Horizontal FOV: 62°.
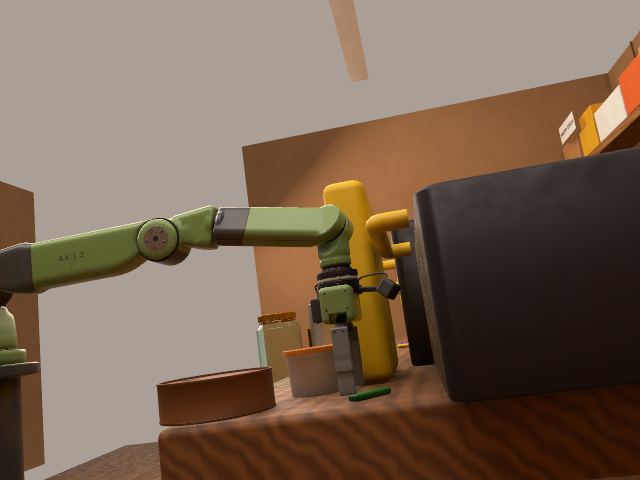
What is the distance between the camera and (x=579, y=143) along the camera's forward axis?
4567 mm

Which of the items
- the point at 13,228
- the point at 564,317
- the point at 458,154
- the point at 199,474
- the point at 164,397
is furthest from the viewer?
the point at 13,228

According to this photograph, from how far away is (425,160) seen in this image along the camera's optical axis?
206.04 inches

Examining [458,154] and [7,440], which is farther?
[458,154]

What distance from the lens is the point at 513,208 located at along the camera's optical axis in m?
0.615

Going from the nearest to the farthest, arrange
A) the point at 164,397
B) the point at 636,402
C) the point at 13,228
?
the point at 636,402 → the point at 164,397 → the point at 13,228

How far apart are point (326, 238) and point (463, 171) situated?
4615 mm

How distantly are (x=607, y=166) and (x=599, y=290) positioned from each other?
0.143 m

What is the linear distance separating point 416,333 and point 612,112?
11.045 ft

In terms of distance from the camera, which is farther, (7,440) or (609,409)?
(7,440)

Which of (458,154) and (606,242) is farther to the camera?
(458,154)

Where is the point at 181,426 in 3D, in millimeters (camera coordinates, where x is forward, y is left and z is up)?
(751, 197, -266)

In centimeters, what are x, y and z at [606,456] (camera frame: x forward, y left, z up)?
(63.9, -34.7, -26.2)

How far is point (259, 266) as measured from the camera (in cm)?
537.2

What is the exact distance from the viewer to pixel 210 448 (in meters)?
0.726

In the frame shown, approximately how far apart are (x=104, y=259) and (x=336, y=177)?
460.8 centimetres

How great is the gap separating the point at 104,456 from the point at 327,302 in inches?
225.26

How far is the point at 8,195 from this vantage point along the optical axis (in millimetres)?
5718

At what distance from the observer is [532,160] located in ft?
16.560

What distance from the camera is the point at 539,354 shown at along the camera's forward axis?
0.586m

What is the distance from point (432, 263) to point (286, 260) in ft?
15.505

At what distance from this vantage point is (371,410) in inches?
27.48

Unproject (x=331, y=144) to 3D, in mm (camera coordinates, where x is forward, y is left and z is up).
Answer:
(5435, -119, 984)
